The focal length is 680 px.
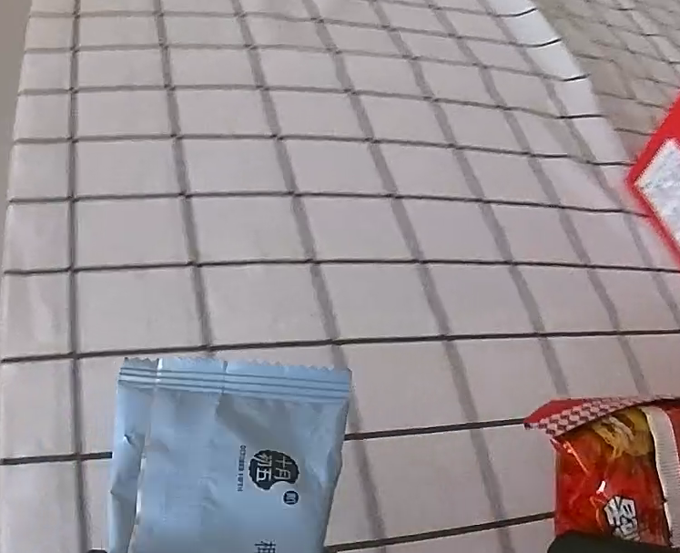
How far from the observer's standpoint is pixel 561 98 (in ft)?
1.352

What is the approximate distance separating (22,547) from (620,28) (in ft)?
1.909

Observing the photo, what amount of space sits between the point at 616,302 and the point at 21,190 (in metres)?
0.273

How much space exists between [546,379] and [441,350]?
48 mm

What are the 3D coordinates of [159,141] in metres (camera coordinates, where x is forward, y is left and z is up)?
(0.297, 0.079, 0.063)

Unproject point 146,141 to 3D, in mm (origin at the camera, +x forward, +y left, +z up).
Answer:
(296, 85, 63)

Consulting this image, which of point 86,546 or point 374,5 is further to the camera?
point 374,5

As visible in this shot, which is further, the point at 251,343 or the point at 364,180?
the point at 364,180

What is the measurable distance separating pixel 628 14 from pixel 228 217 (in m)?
0.490

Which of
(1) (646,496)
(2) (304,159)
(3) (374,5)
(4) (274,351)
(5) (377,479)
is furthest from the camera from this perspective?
(3) (374,5)

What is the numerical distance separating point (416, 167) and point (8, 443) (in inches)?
8.77

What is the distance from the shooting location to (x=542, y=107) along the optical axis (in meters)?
0.401

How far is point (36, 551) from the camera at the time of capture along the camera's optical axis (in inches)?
6.98

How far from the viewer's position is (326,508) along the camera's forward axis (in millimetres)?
143

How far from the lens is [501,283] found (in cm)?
29.6

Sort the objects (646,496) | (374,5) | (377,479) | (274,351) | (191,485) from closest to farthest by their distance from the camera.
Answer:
(191,485), (646,496), (377,479), (274,351), (374,5)

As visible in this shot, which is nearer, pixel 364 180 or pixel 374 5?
pixel 364 180

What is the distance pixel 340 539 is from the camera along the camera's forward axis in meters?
0.206

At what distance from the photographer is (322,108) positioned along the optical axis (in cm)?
34.0

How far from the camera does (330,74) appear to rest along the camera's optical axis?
36.1 centimetres

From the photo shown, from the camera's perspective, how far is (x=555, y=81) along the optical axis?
423mm

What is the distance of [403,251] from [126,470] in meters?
0.176

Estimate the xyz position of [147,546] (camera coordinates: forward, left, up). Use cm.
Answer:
(13.2, 4.0, -5.7)
